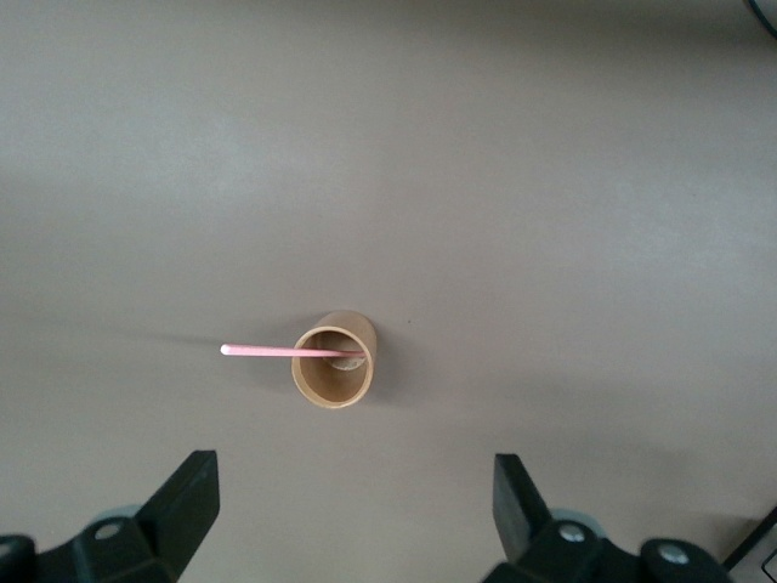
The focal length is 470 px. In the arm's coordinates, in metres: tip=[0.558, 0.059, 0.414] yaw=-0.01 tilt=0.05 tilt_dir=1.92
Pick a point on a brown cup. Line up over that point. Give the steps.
Brown cup: pixel (333, 383)
Spot straight below the gripper: (385, 318)
Gap right in the image ≈ -0.057 m
Gap up in the image ≈ -0.063 m
Image right, in the arm's axes = (cos(yaw), sin(yaw)) = (cos(-0.01), sin(-0.01)) = (1.000, -0.010)
Image up, in the arm's axes = (-sin(yaw), cos(yaw)) = (0.010, 1.000)
Move = gap right × image right + gap up × image up = -0.057 × (1.000, -0.010) + (-0.063) × (0.010, 1.000) = (-0.058, -0.062) m
Goal = tip + move = (0.558, 0.059) + (-0.058, -0.062) = (0.500, -0.003) m
Length of the move = √((-0.058)² + (-0.062)²) = 0.085 m
Lined up to begin with (within 0.02 m)? 0.085 ≥ 0.02, so no
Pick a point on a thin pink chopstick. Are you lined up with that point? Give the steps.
Thin pink chopstick: pixel (231, 349)
Spot straight below the gripper: (385, 318)
Gap right in the image ≈ -0.119 m
Gap up in the image ≈ 0.003 m
Image right, in the arm's axes = (cos(yaw), sin(yaw)) = (cos(-0.01), sin(-0.01)) = (1.000, -0.010)
Image up, in the arm's axes = (-sin(yaw), cos(yaw)) = (0.010, 1.000)
Move = gap right × image right + gap up × image up = -0.119 × (1.000, -0.010) + 0.003 × (0.010, 1.000) = (-0.119, 0.004) m
Goal = tip + move = (0.558, 0.059) + (-0.119, 0.004) = (0.439, 0.063) m
Length of the move = √((-0.119)² + 0.004²) = 0.119 m
Lined up (within 0.02 m)? 0.119 ≥ 0.02, so no
